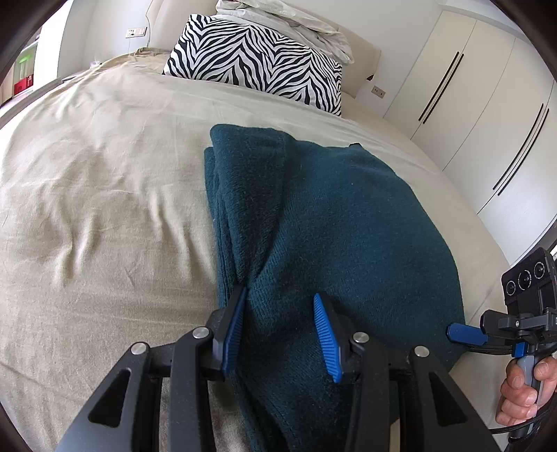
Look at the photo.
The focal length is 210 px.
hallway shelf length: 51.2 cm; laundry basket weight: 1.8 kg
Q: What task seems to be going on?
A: folding or handling a cloth item
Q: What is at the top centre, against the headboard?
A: a black and white striped pillow
Q: Please tell me the depth of point column 182, row 144 as seen from the camera. In centimetres, please. Leave out the unit.
A: 19.6
Q: What distance separates point column 177, row 292 from point column 150, row 268 (centimetres)? Leave out the unit.
A: 2.3
Q: Please tell me the depth of point column 453, row 279 as seen from the camera. In centimetres, please. Leave out the unit.
A: 14.9
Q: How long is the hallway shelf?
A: 51.2 cm
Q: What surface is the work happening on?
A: a bed with a beige sheet
Q: Point column 182, row 144 is how far from the beige bed sheet at column 104, row 208 (centimetres)? Leave out the unit.
A: 11.3
